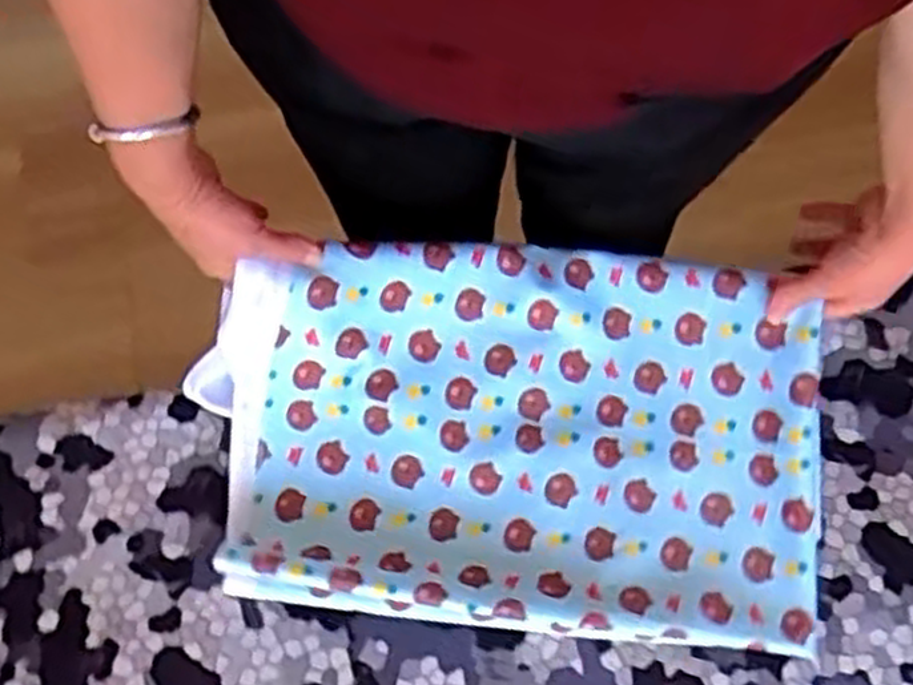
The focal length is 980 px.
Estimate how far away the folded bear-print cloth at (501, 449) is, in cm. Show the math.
Opposite edges: (182, 393), (819, 449)
True span ≈ 41.8 cm
Span in the image = sqrt((819 - 182)^2 + (449 - 393)^2) = 639 px
Distance = focal length * true span / span in the image = 980 * 41.8 / 639 = 64.1 cm
